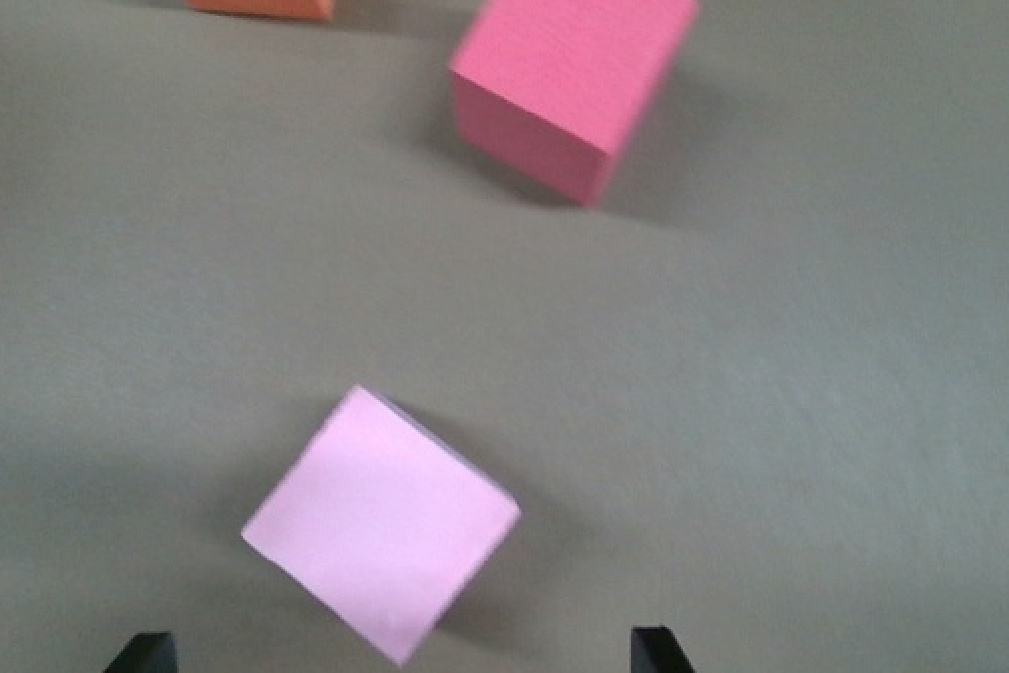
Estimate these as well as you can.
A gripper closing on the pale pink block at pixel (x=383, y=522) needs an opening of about sixty-three millimetres.
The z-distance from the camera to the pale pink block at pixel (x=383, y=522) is two hundred thirty-three millimetres.
